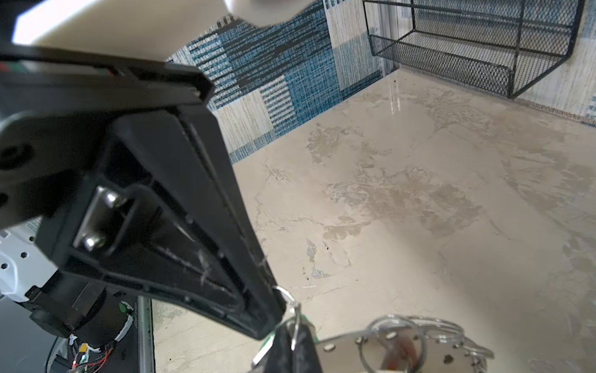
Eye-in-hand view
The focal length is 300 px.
* **distance from camera to the surface at 585,22:** 43.2 cm
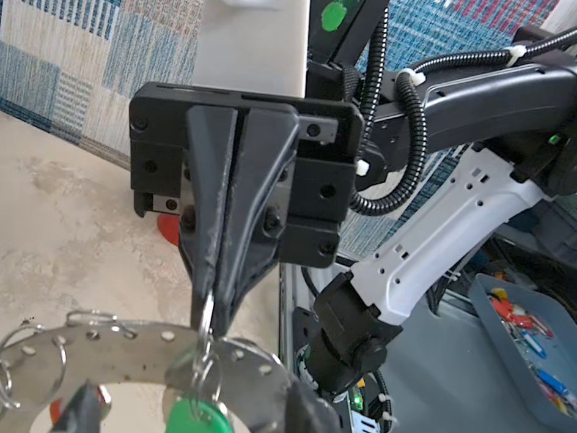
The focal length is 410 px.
* **distance from camera to the surface at 173,33:** 65.8 cm
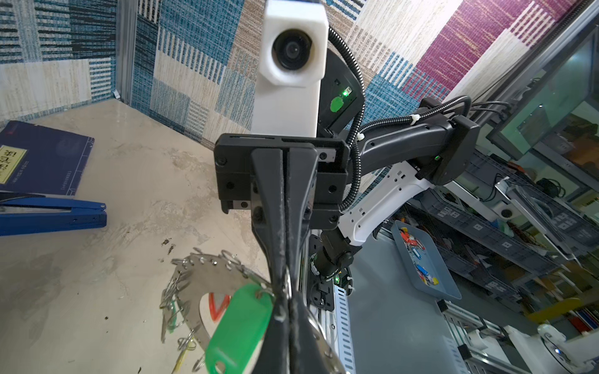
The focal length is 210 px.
* **distance from camera to the blue stapler at pixel 51,215:** 34.0 cm
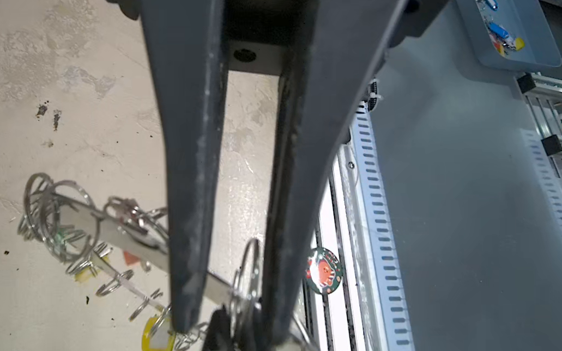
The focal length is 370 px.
* **distance from camera to the surface at 455,245:** 57.5 cm
